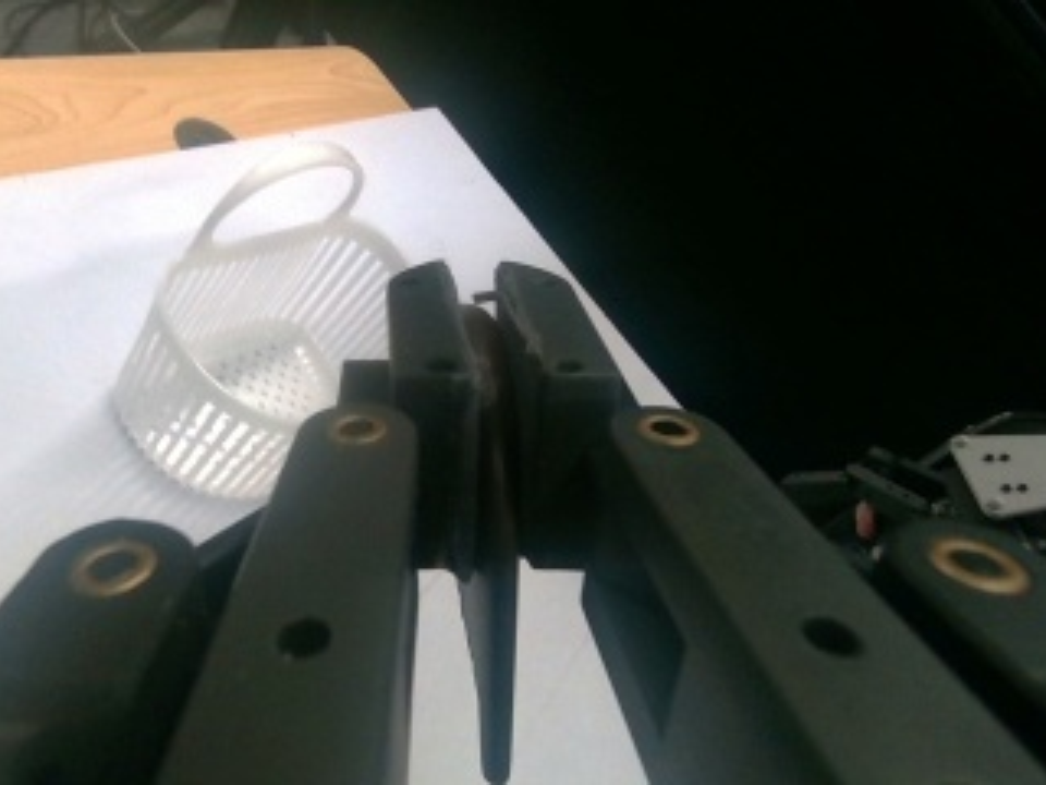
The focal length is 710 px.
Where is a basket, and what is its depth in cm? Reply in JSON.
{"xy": [236, 358], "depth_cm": 38.1}
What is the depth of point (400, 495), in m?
0.071
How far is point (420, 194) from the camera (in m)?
0.568
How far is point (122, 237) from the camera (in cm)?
38.1
